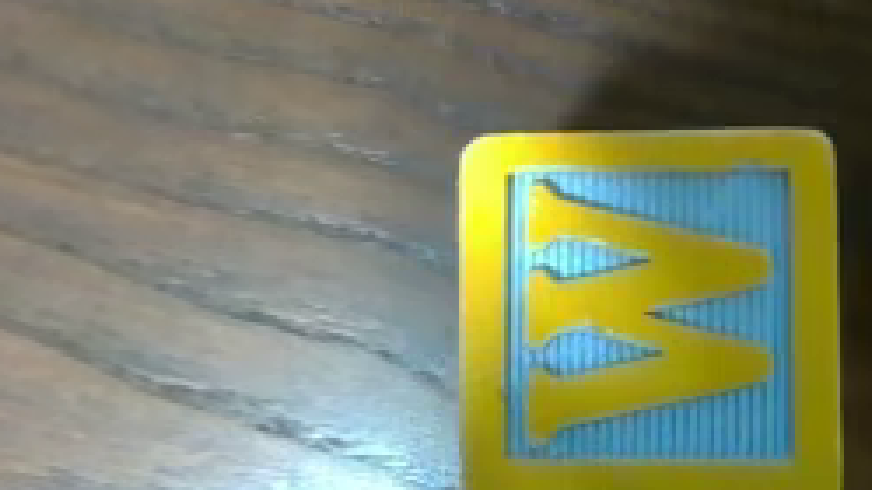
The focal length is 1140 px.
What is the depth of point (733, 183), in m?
0.091
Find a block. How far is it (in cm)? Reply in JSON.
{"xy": [649, 239], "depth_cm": 9.2}
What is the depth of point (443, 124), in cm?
12.1
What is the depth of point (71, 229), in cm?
12.5
